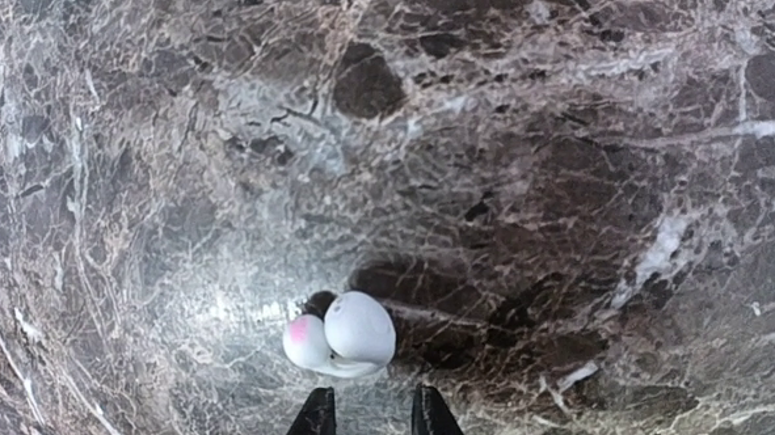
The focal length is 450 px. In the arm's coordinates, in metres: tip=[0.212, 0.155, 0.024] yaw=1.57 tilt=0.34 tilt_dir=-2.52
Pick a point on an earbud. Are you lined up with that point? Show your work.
Earbud: pixel (350, 342)
Spot straight below the gripper: (386, 370)
Gap right in the image ≈ -0.005 m
Gap up in the image ≈ 0.015 m
Image right, in the arm's axes = (cos(yaw), sin(yaw)) = (cos(1.57), sin(1.57)) = (0.001, 1.000)
Image up, in the arm's axes = (-sin(yaw), cos(yaw)) = (-1.000, 0.001)
Move = gap right × image right + gap up × image up = -0.005 × (0.001, 1.000) + 0.015 × (-1.000, 0.001) = (-0.015, -0.005) m
Target = tip + move = (0.212, 0.155) + (-0.015, -0.005) = (0.197, 0.150) m
Length of the move = √((-0.015)² + (-0.005)²) = 0.016 m
Lined up (within 0.02 m)? 0.016 < 0.02, so yes
